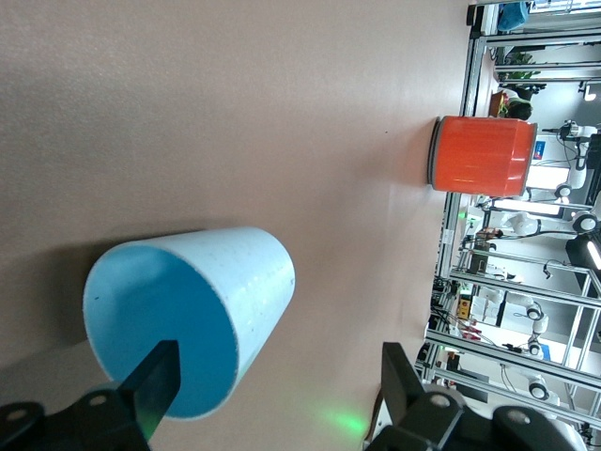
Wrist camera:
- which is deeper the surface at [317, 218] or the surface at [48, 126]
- the surface at [317, 218]
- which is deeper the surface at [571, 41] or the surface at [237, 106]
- the surface at [571, 41]
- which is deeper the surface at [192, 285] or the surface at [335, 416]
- the surface at [335, 416]
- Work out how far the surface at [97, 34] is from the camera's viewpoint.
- 13.4 cm
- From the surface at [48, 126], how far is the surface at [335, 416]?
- 48.9 cm
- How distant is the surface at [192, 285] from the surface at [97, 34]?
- 11.8 cm
